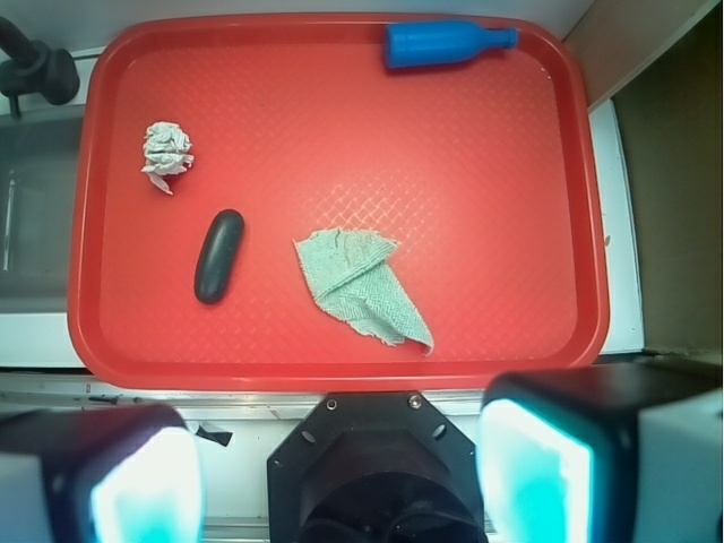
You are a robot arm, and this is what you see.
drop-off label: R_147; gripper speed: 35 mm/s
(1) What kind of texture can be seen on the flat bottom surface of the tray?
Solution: It has a fine raised pattern of small crisscrossing lines.
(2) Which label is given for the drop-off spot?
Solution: The drop-off label is R_147.
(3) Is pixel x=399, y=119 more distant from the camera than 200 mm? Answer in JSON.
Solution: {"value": true}
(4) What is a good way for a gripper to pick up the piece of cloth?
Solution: Pinch a raised fold of the fabric and lift it straight up.
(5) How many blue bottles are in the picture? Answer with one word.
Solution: One
